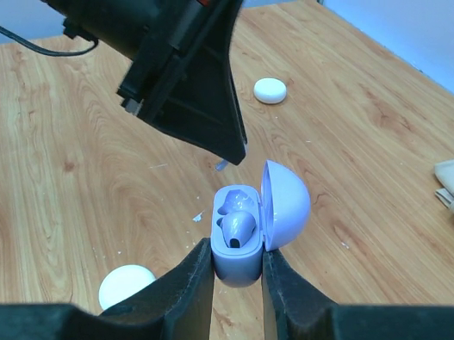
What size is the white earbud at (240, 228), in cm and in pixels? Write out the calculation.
True size ~ 1.4 cm
Edge pixels: (223, 234), (256, 223)
Apparent size = sqrt((256 - 223)**2 + (234 - 223)**2) = 35 px
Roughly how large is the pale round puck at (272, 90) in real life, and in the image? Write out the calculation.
True size ~ 4.9 cm
Edge pixels: (253, 90), (286, 90)
Apparent size = 286 - 253 = 33 px
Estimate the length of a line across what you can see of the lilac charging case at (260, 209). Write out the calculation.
True size ~ 4.7 cm
Edge pixels: (213, 261), (294, 173)
Apparent size = sqrt((294 - 213)**2 + (261 - 173)**2) = 120 px
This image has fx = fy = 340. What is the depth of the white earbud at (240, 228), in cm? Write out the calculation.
Distance = focal length * true size / apparent size = 340 * 1.4 / 35 = 13.6 cm
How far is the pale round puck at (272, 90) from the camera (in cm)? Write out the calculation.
Distance = focal length * true size / apparent size = 340 * 4.9 / 33 = 50.5 cm
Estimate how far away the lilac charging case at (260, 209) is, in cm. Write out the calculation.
Distance = focal length * true size / apparent size = 340 * 4.7 / 120 = 13.3 cm
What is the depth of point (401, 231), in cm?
37.2
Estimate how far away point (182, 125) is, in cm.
23.6
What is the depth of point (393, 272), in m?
0.338
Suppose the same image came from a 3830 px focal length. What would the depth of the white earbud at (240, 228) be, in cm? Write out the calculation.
Distance = focal length * true size / apparent size = 3830 * 1.4 / 35 = 153.2 cm
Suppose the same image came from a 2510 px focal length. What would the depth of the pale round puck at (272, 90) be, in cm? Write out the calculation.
Distance = focal length * true size / apparent size = 2510 * 4.9 / 33 = 372.7 cm
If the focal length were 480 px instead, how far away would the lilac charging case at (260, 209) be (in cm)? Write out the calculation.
Distance = focal length * true size / apparent size = 480 * 4.7 / 120 = 18.8 cm
